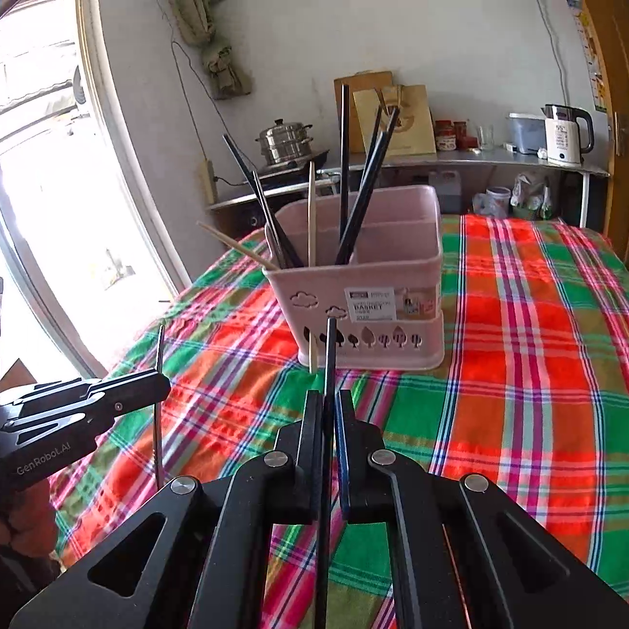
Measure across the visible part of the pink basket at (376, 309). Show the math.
True size ≈ 13.8 cm
Opposite edges: (268, 280), (441, 277)
Apparent size = √((441 - 268)² + (280 - 277)²) = 173 px
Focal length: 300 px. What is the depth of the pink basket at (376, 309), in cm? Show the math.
Distance = focal length × true size / apparent size = 300 × 13.8 / 173 = 23.9 cm
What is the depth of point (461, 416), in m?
0.210
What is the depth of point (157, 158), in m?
1.068
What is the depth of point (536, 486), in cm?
14.5
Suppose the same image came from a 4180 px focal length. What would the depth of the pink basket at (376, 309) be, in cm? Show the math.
Distance = focal length × true size / apparent size = 4180 × 13.8 / 173 = 333.4 cm
